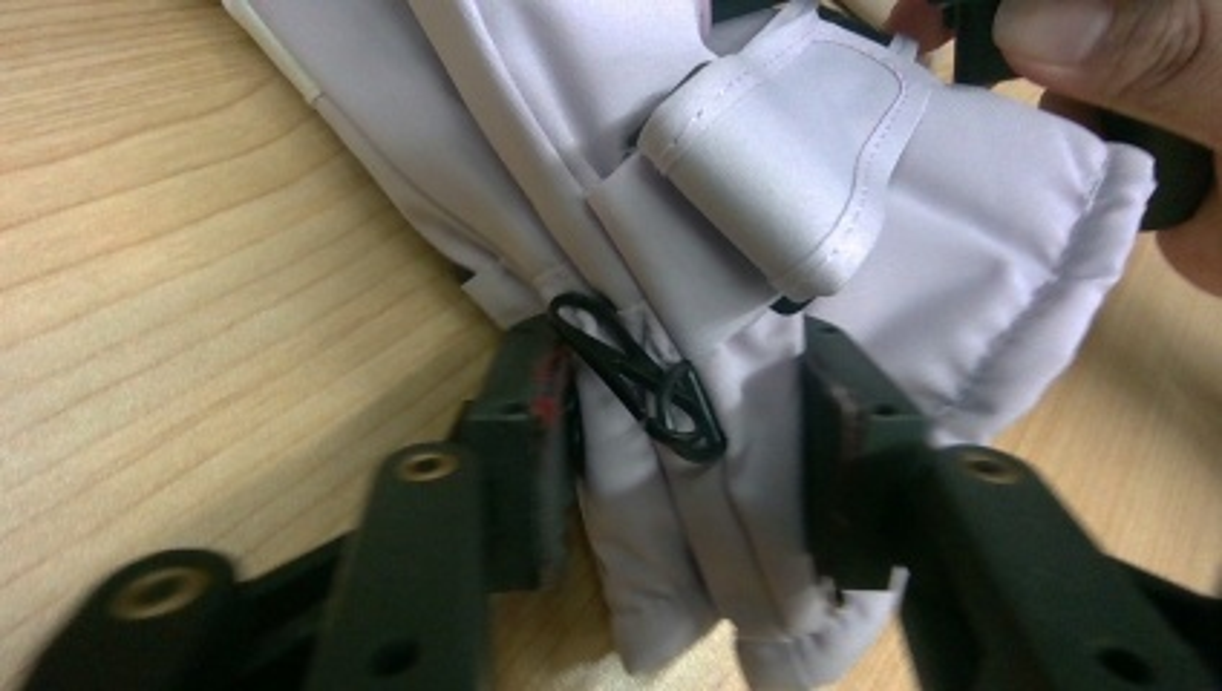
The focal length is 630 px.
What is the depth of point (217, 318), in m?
0.10
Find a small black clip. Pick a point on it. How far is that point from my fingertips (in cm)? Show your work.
Where the fingertips would meet: at (667, 381), depth ≈ 11.2 cm
Small black clip: at (658, 393), depth ≈ 8.6 cm
Forward = object depth - fingertip depth = 8.6 - 11.2 = -2.6 cm
Right of the fingertips ≈ -0.4 cm
Down from the fingertips ≈ 0.0 cm
Distance = √(forward² + right² + down²) = √((-2.6)² + (-0.4)² + 0.0²) = 2.6 cm
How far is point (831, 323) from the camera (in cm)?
9.6
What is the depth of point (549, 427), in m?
0.08
